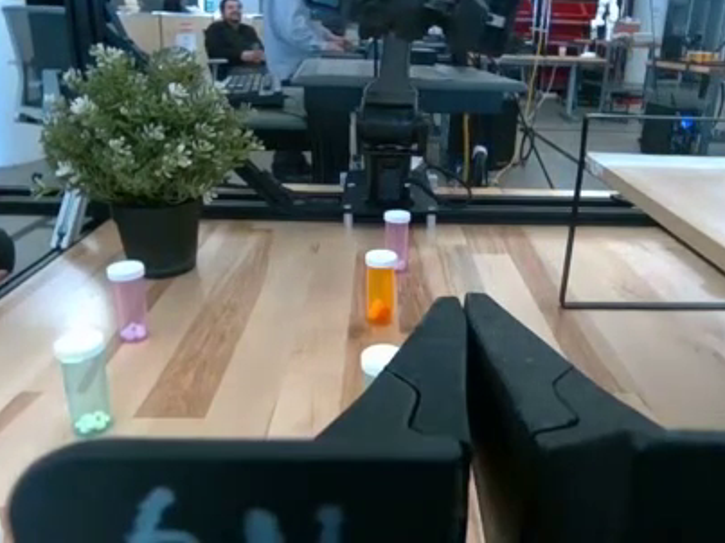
[request] Any idea how wide the plant at x=148, y=139 is? Use m. Round it.
[reply] 0.16
[request] I'm wondering how far the pink bottle at x=125, y=272 is from the plant at x=148, y=139. Use m. Round it.
[reply] 0.13
